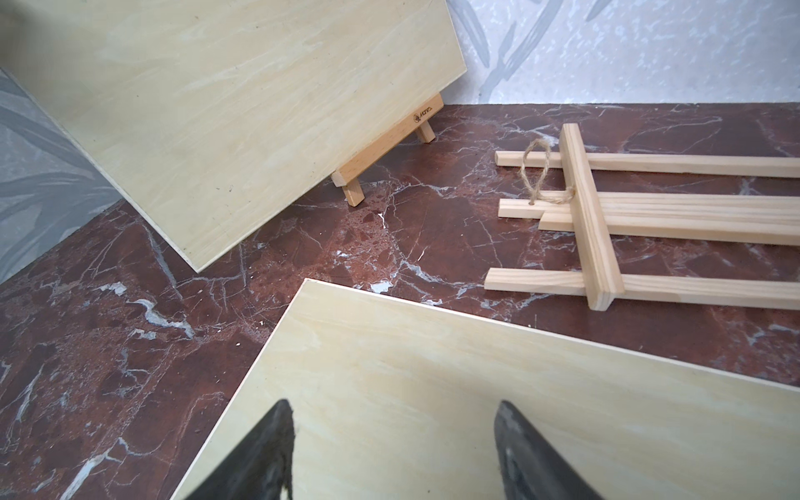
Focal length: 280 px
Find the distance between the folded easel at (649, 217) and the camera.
approximately 24.8 cm
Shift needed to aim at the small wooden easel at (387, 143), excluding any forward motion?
left by 0.7 cm and up by 4.4 cm
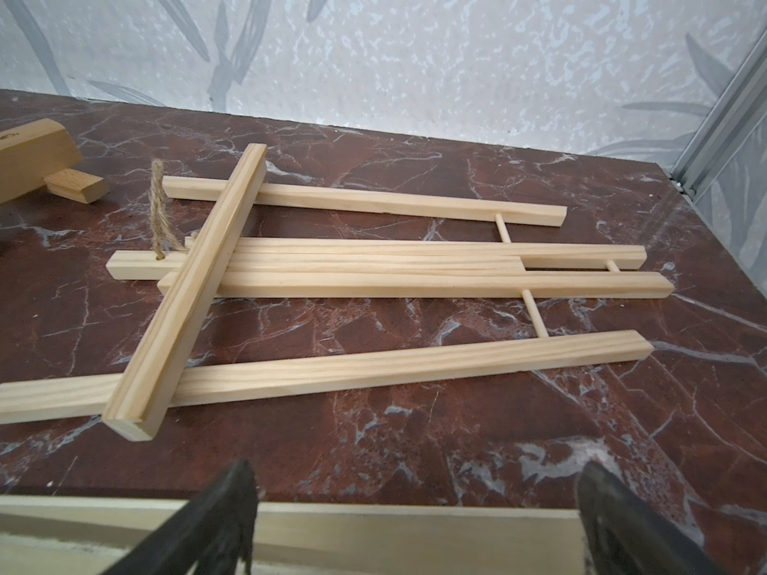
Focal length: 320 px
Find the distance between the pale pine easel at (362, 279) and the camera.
approximately 21.6 cm
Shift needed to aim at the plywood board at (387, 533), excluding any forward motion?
left by 1.2 cm and down by 5.9 cm
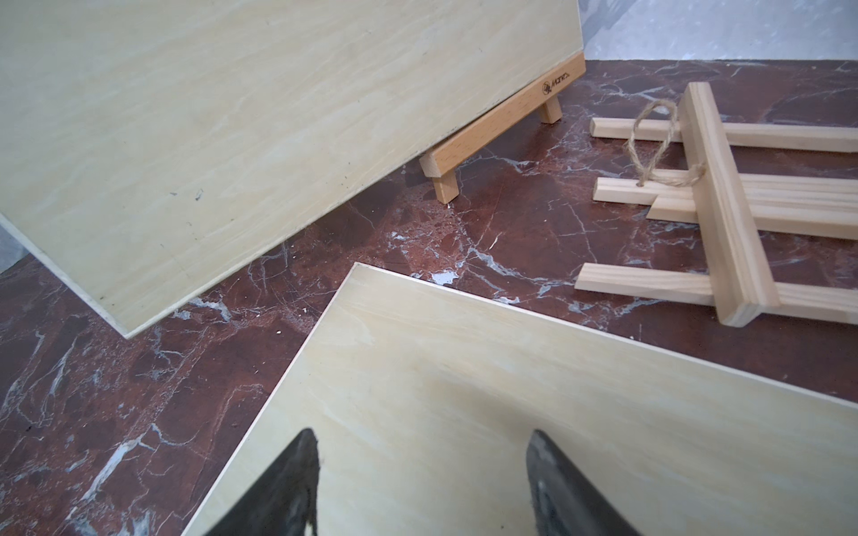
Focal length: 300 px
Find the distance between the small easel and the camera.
approximately 26.6 cm
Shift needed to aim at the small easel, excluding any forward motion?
right by 7.4 cm and up by 8.0 cm
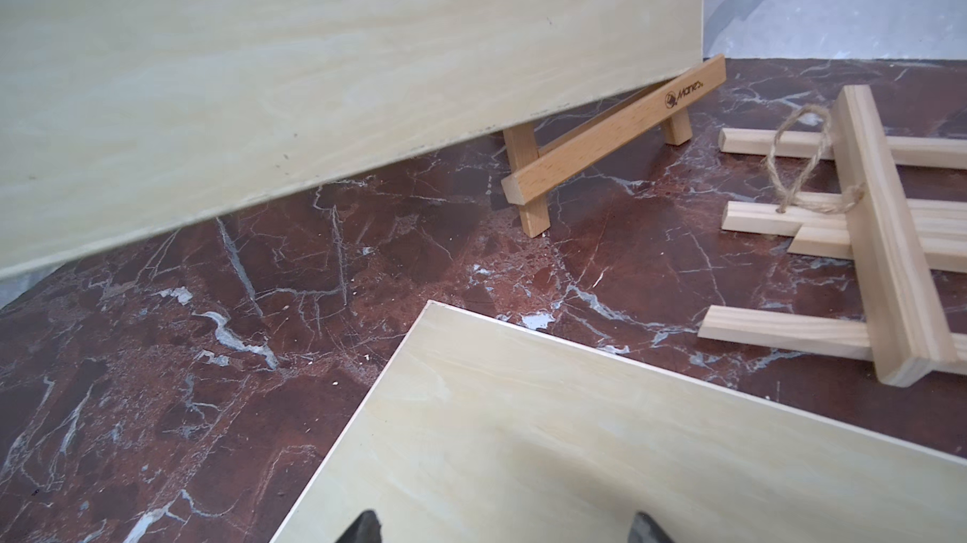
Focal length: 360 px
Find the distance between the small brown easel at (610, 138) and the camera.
approximately 25.4 cm
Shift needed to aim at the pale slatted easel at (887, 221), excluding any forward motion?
right by 20.0 cm and up by 4.8 cm
